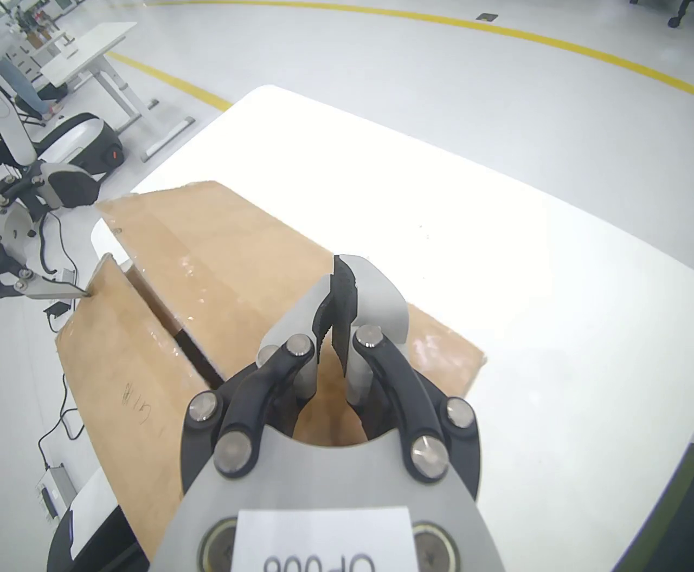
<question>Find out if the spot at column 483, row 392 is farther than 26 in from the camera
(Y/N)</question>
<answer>N</answer>
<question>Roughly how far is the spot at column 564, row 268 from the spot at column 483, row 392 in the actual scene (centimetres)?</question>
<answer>19.1 cm</answer>
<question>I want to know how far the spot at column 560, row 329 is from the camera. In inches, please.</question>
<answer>11.4 in</answer>
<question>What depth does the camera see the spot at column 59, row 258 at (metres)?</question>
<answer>1.613 m</answer>
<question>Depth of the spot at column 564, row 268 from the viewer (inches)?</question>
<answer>12.3 in</answer>
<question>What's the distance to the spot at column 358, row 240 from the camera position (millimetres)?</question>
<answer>404 mm</answer>
